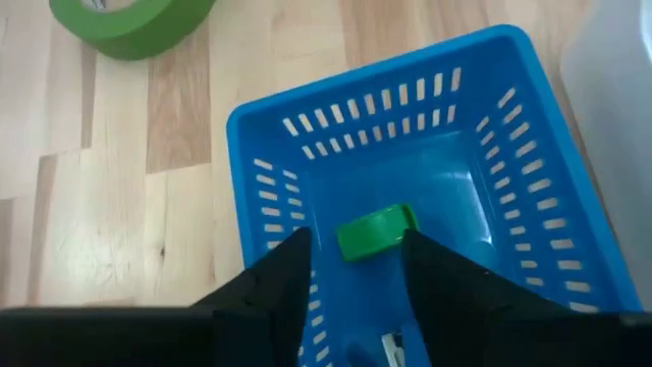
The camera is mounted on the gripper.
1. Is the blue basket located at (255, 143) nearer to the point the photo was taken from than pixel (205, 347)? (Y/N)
N
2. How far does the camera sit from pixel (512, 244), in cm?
approx. 14.3 cm
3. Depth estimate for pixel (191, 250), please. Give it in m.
approx. 0.185 m
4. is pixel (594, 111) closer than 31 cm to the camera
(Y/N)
Y
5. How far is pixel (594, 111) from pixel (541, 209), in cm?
approx. 5.6 cm
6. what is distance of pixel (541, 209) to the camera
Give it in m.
approx. 0.117 m
